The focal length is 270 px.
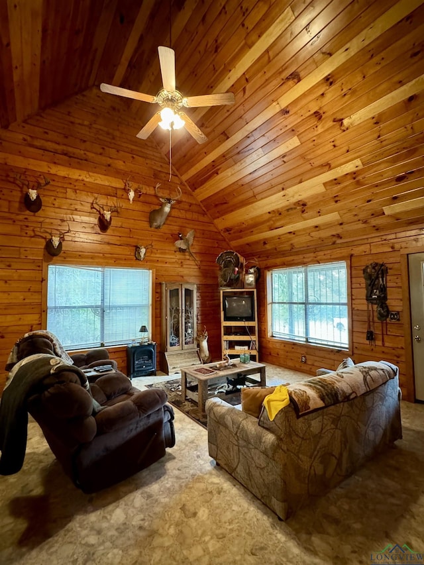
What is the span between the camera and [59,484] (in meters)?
2.14

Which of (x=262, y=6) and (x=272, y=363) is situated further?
(x=272, y=363)

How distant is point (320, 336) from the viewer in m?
4.95

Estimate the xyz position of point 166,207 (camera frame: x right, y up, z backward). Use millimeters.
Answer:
(-862, 1422, -5145)

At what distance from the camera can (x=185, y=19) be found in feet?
10.0

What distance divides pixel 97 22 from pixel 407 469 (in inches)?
216

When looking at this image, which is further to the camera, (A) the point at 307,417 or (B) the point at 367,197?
(B) the point at 367,197

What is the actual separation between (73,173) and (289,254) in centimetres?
419

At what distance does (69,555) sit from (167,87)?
3.54 meters

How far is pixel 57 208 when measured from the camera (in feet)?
14.4

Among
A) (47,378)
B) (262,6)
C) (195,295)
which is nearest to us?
(47,378)

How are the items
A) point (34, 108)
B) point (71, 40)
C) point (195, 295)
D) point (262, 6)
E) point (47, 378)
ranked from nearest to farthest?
point (47, 378)
point (262, 6)
point (71, 40)
point (34, 108)
point (195, 295)

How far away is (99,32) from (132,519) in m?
4.95

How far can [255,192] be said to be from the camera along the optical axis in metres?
4.66

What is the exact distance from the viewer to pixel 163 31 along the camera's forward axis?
331 centimetres

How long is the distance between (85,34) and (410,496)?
550 centimetres

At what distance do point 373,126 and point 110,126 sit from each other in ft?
13.9

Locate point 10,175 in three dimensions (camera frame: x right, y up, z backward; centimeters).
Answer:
(-302, 161, -407)

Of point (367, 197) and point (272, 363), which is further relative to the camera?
point (272, 363)

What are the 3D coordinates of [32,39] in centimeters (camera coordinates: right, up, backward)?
(-177, 240, -267)

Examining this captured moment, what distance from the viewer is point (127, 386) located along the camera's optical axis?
294 centimetres

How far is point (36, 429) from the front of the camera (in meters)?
3.06

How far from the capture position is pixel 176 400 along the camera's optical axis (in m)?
3.79
